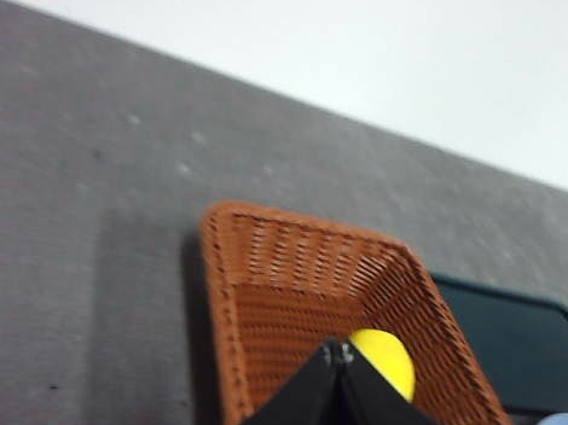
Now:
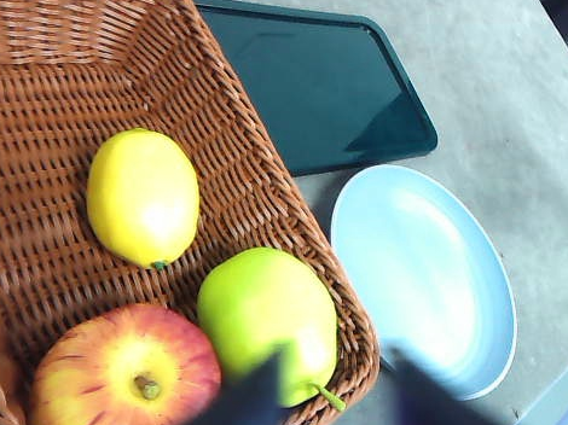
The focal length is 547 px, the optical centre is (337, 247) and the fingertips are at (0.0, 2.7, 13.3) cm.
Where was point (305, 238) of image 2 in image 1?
out of view
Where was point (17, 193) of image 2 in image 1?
[281, 367]
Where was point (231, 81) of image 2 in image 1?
[445, 312]
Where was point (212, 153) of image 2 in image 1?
[426, 365]
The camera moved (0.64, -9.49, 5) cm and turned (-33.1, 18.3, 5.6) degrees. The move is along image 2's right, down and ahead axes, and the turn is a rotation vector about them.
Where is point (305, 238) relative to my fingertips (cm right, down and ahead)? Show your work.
Same point in image 1: out of view, so can't triangulate
Depth ≈ 33.3 cm
Right of the camera = (x - centre x) · depth / focal length = (305 - 337) · 33.3 / 547 = -1.9 cm
Down from the camera = (y - centre y) · depth / focal length = (238 - 247) · 33.3 / 547 = -0.5 cm
From the fingertips = (right, down, depth) - fingertips = (-1.9, -0.5, 33.3) - (0.0, 2.7, 13.3) = (-1.9, -3.2, 20.0) cm
Would the fingertips close on that exact spot? no
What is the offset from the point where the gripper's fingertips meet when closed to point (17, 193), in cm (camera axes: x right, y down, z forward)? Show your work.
Same point in image 1: (281, 367)
Lens distortion: small
With the camera's turn undone = (281, 367) rotated by (33.1, -18.3, -5.6) degrees = (77, 49)
Disparity in y = 49 - 193 = -144 px
Pixels from centre = 49 - 247 = -198 px
Depth = (focal length · move down - pixels from centre · move ahead) / disparity = (547 · (-9.49) - (-198) · 5) / (-144) = (-5191.03 - (-990)) / (-144) = -4201.03 / (-144) = 29.2 cm
Right of the camera ≈ -16.9 cm
Down from the camera ≈ -2.8 cm
From the fingertips = (right, down, depth) - fingertips = (-16.9, -2.8, 29.2) - (0.0, 2.7, 13.3) = (-16.9, -5.5, 15.9) cm
Would the fingertips close on that exact spot? no
